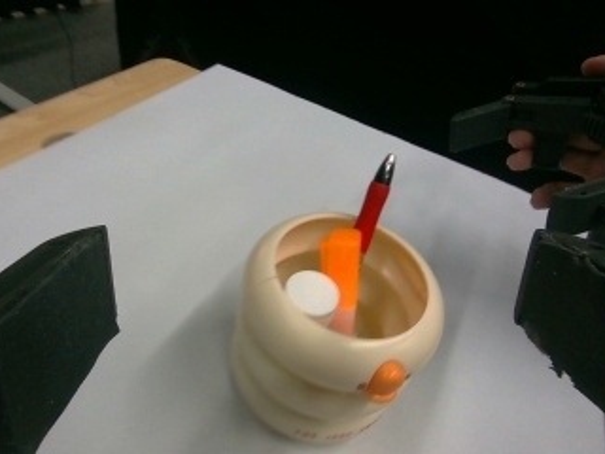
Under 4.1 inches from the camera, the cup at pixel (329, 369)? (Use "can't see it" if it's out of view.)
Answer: no
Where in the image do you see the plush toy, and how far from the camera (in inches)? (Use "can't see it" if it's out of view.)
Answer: can't see it
